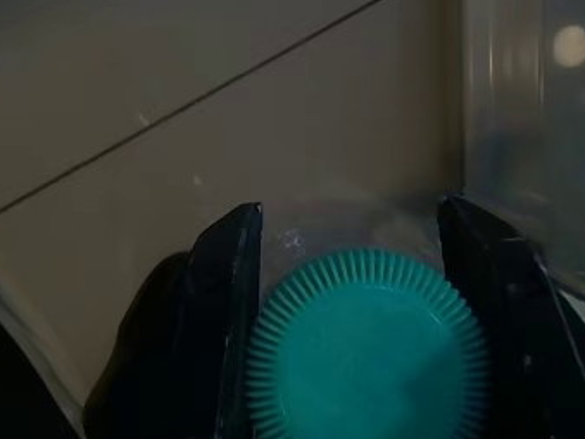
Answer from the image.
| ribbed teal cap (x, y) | [368, 377] |
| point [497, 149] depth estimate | 68.5 centimetres |
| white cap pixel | Not in view |
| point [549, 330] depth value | 8.0 centimetres |
